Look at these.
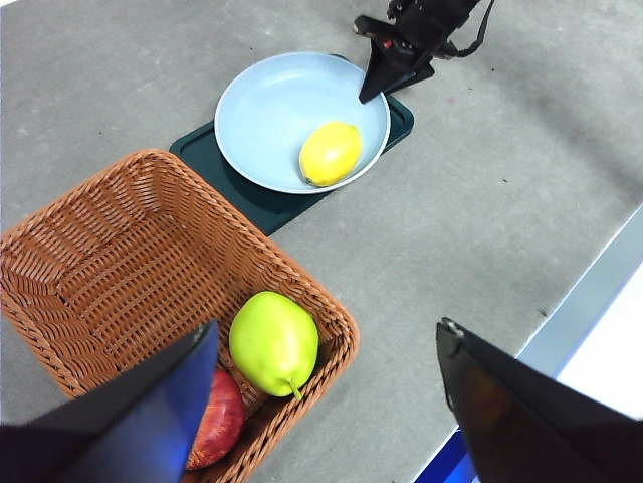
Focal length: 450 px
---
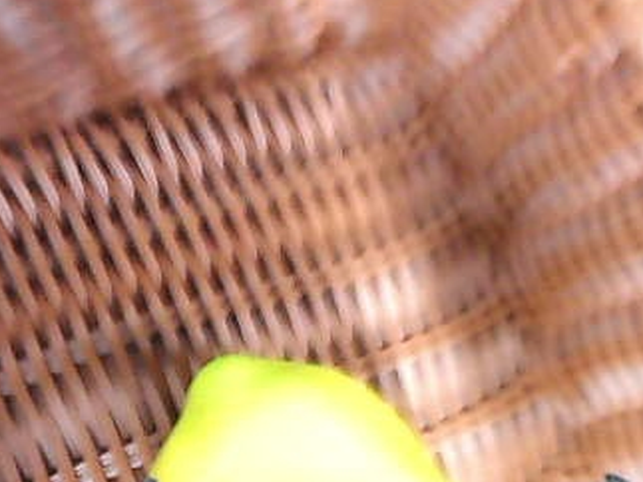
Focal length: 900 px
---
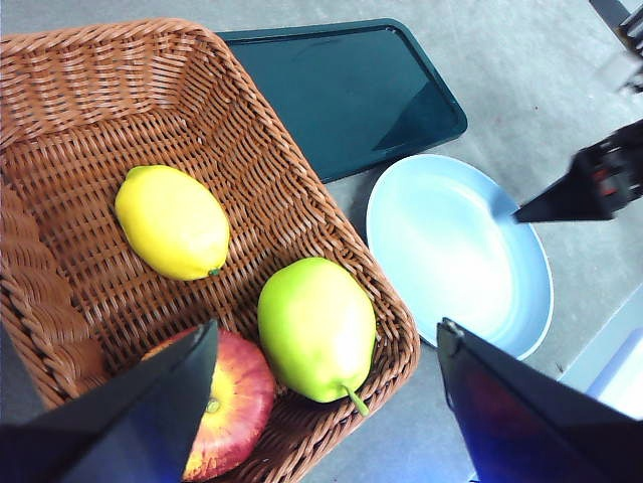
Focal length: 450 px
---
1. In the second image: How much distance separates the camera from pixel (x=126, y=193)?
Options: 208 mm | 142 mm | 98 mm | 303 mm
208 mm
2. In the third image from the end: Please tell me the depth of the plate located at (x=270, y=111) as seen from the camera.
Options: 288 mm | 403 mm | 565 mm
565 mm
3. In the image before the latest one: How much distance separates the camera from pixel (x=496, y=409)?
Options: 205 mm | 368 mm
205 mm
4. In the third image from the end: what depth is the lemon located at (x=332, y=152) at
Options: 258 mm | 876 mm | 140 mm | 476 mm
476 mm
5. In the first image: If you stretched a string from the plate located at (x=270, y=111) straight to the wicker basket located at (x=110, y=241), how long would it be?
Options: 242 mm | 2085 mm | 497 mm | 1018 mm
242 mm
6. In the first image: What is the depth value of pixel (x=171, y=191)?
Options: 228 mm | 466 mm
466 mm
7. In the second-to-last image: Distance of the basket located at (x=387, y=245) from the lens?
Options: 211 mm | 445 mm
211 mm
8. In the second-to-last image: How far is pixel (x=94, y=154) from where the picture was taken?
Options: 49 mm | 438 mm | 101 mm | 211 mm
211 mm
